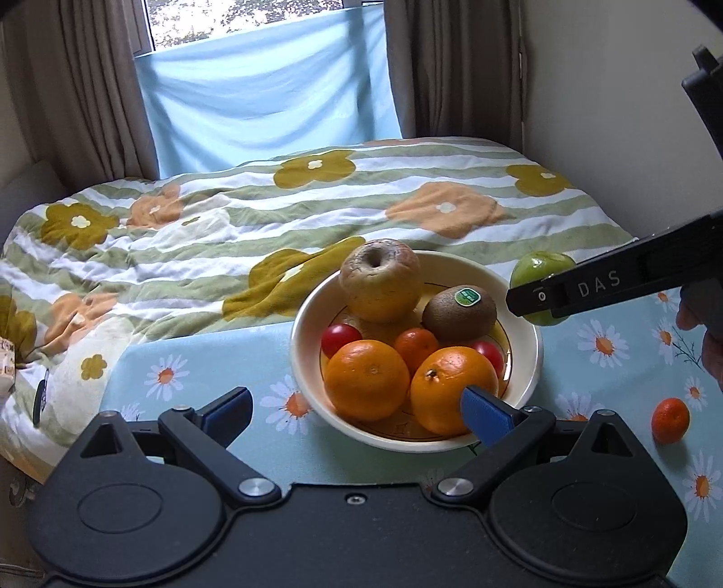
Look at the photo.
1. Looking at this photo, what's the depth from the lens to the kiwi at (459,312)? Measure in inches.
The kiwi at (459,312) sits about 10.1 in away.
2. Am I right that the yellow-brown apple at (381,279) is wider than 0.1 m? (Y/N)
N
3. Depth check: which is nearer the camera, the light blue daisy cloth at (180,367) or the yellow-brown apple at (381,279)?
The yellow-brown apple is closest.
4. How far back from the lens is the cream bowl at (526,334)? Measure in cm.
It's about 24.8 cm away.
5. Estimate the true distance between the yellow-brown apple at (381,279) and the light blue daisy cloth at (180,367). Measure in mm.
I get 211 mm.
